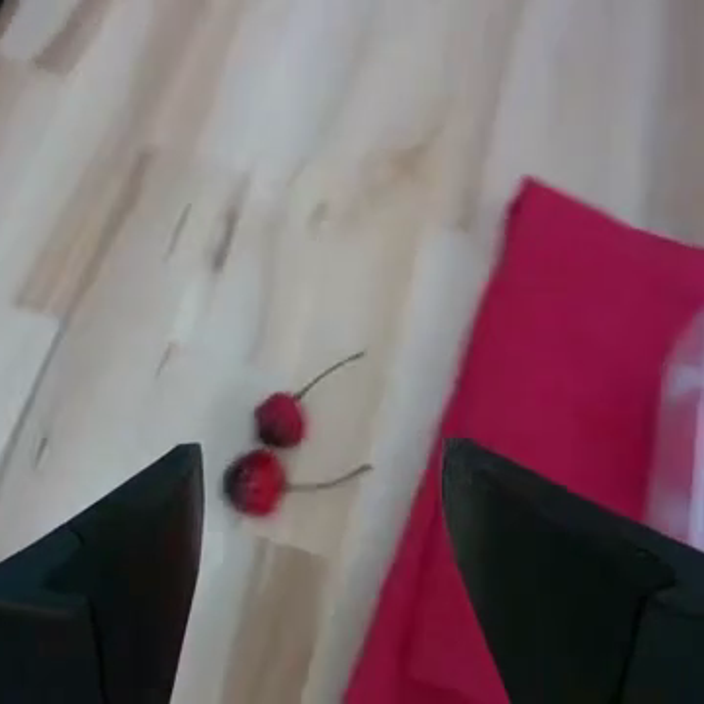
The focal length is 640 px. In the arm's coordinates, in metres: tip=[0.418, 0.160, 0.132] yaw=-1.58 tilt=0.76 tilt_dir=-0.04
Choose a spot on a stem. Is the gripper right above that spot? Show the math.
Stem: at (356, 354)
Where the gripper would land: (279, 557)
Error right in the picture ~ 0.032 m
Error up in the picture ~ 0.078 m
Picture right, in the arm's axes = (cos(yaw), sin(yaw)) = (cos(-1.58), sin(-1.58)) = (-0.009, -1.000)
Picture up, in the arm's axes = (-sin(yaw), cos(yaw)) = (1.000, -0.009)
Move = error right * picture right + error up * picture up = 0.032 * (-0.009, -1.000) + 0.078 * (1.000, -0.009) = (0.078, -0.033) m
Goal = tip + move = (0.418, 0.160) + (0.078, -0.033) = (0.496, 0.127) m
Distance to move = sqrt(0.078**2 + (-0.033)**2) = 0.085 m
Lined up (within 0.02 m)? 0.085 >= 0.02, so no
